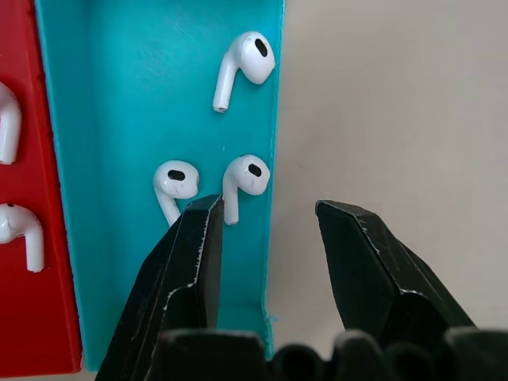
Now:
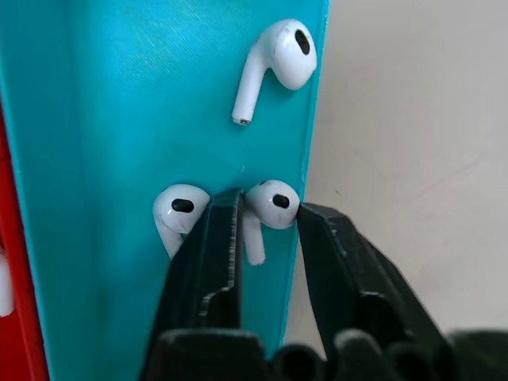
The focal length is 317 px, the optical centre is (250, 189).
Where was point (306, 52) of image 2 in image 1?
[265, 55]
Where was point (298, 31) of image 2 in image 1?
[257, 39]
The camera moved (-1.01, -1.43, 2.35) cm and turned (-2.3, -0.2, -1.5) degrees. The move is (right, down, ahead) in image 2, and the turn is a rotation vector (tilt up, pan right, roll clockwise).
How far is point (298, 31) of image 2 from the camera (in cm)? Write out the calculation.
Same point in image 1: (257, 39)
Lens distortion: small
Without the rotation = (257, 39) rotated by (2.3, 0.2, 1.5) degrees = (262, 23)
Parallax in x = 262 - 298 = -36 px
Pixels from centre = 262 - 250 = 12 px
Depth = (focal length * move right - pixels from centre * move ahead) / parallax = (317 * (-1.01) - 12 * 2.35) / (-36) = (-320.17 - 28.2) / (-36) = -348.37 / (-36) = 9.7 cm
